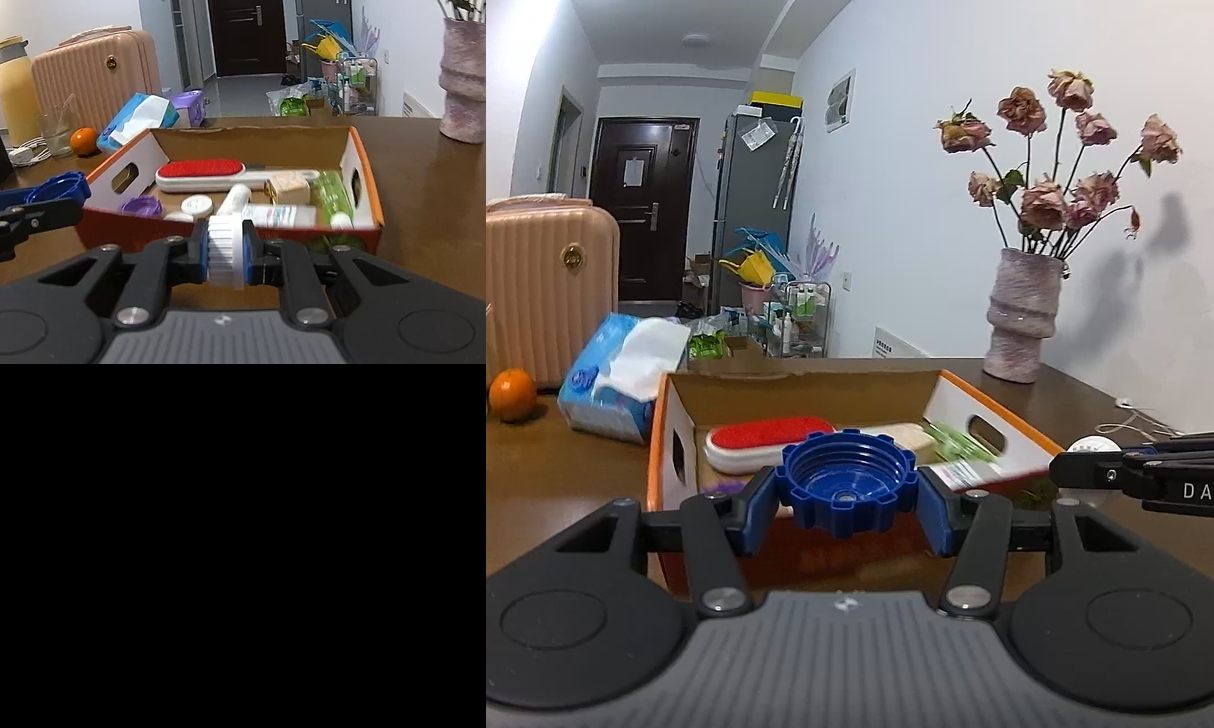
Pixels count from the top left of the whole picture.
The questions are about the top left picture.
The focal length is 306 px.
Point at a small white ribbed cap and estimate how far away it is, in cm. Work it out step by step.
Pixel: (226, 253)
Edges: (223, 214), (226, 287)
Size in pixels = √((226 − 223)² + (287 − 214)²) = 73 px
Physical size ≈ 3.0 cm
Depth = focal length × physical size / size in pixels = 306 × 3.0 / 73 = 12.6 cm
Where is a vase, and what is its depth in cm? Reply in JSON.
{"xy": [467, 80], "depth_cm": 42.0}
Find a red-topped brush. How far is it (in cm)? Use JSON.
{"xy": [201, 171], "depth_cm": 42.8}
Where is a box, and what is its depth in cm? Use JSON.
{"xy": [363, 154], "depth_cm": 33.5}
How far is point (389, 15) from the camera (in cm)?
149.3
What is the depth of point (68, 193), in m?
0.185
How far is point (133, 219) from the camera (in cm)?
27.9
